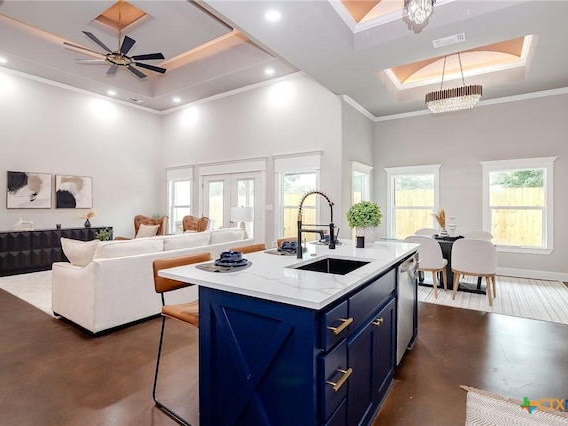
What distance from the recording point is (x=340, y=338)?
1.45 metres

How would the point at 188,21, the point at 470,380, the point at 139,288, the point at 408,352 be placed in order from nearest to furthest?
the point at 470,380 < the point at 408,352 < the point at 139,288 < the point at 188,21

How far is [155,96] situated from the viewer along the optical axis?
7573 mm

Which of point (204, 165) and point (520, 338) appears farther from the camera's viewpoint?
point (204, 165)

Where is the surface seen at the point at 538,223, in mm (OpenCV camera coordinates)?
(4680, 193, 5699)

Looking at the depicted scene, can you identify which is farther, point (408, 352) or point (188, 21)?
point (188, 21)

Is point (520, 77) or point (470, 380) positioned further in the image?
point (520, 77)

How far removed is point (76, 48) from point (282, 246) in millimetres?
4966

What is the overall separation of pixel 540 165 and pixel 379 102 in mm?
3098

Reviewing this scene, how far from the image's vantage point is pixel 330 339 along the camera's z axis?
1.36 metres

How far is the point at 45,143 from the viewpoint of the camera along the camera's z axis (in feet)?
21.6

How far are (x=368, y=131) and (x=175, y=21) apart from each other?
4.34 metres

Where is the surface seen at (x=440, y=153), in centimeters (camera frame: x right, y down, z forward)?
(329, -125, 652)

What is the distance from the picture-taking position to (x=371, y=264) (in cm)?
200

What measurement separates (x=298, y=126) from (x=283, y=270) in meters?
4.78

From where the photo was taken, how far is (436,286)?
474 cm

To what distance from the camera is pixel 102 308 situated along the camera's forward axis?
3.15 m

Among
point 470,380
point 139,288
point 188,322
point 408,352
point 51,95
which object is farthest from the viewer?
point 51,95

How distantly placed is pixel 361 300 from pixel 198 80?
21.0ft

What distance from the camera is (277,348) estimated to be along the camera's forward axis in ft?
4.47

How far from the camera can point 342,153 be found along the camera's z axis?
5.68 m

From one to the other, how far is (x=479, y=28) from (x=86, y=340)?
5.45 m

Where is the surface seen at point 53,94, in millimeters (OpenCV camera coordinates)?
(-4976, -2559, 6728)
